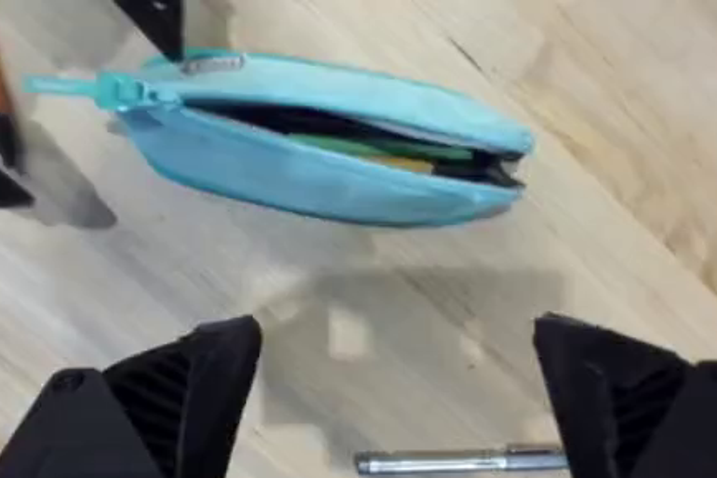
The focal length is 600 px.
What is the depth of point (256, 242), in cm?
38.6
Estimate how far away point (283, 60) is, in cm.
33.9
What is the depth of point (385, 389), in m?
0.40
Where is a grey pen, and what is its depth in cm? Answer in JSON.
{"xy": [519, 457], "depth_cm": 40.2}
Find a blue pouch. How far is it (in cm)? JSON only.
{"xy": [276, 154], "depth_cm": 29.9}
